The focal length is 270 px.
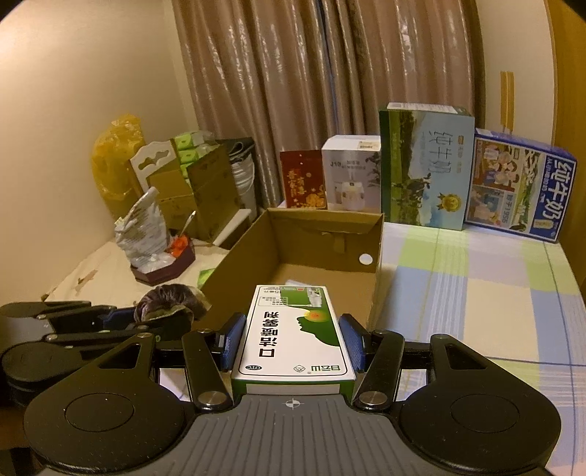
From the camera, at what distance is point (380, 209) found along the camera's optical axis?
61.9 centimetres

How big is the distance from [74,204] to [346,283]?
5.048ft

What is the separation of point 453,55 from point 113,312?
5.172ft

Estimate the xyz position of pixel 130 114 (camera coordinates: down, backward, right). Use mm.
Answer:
(-820, -1261, -959)

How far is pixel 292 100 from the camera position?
1.429 metres

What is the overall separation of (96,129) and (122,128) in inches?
7.71

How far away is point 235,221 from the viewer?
147.0cm

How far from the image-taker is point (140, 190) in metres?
1.264

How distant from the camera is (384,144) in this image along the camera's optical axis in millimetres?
518

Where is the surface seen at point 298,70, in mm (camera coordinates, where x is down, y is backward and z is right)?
(-1028, -1293, 35)

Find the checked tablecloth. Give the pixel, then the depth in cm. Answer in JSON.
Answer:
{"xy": [476, 278], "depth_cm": 43.9}

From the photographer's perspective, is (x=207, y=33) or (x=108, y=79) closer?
(x=108, y=79)

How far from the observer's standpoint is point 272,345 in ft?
0.338

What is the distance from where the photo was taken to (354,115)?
132.0cm

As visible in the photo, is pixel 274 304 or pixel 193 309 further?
pixel 193 309

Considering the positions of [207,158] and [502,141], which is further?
[207,158]

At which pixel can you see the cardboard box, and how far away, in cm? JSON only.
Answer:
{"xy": [322, 227], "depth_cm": 47.4}

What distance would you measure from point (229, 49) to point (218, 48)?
0.373 ft

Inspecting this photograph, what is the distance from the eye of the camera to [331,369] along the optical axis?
8.9cm
